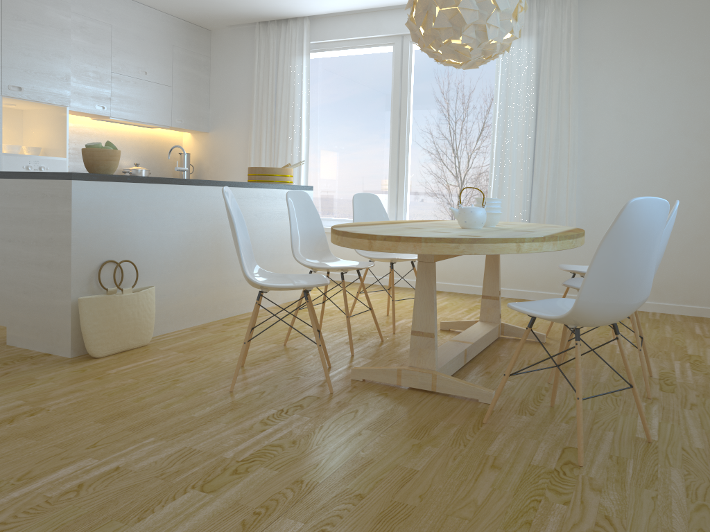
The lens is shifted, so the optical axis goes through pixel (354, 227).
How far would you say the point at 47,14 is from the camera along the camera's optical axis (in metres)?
4.91

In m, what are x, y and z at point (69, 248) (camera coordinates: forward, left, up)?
(3.12, 1.45, -0.11)

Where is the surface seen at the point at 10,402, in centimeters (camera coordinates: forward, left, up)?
(248, 139, -71)

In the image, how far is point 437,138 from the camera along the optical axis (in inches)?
232

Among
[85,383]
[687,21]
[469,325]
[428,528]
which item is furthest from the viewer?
[687,21]

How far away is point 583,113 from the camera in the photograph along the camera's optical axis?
5.22 meters

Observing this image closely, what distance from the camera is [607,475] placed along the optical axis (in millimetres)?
1971

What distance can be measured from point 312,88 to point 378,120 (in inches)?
34.1

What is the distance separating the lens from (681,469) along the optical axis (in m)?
2.03

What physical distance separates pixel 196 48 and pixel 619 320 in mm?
5780

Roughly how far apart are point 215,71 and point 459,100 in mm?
2861

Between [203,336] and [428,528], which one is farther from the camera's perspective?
[203,336]

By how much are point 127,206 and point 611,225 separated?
2.55 m

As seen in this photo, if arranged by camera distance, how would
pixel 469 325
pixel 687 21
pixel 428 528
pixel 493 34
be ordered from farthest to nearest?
pixel 687 21, pixel 469 325, pixel 493 34, pixel 428 528

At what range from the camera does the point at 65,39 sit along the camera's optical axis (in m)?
5.06

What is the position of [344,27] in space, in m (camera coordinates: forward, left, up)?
(6.20, 0.11, 2.02)

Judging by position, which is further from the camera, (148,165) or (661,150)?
(148,165)

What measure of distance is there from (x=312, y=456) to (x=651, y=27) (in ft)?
14.9

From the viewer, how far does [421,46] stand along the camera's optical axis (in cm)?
334

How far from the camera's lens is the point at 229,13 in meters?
6.27

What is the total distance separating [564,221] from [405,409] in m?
3.24

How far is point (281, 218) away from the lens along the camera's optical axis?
4820 millimetres

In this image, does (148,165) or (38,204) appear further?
(148,165)
